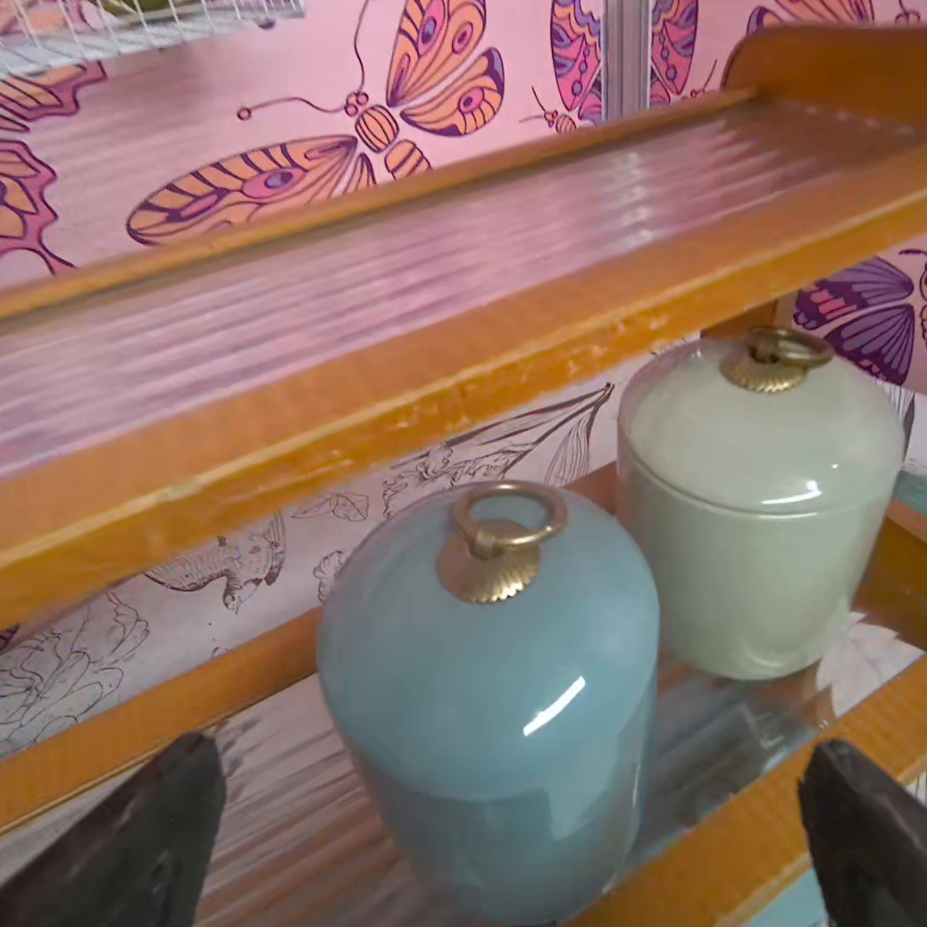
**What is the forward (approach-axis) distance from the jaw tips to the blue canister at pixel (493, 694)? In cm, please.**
About 1.8 centimetres

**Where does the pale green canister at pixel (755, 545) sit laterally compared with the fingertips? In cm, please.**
6.1 centimetres right

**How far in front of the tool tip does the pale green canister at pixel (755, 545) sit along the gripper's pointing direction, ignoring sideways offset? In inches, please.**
About 2.5 inches

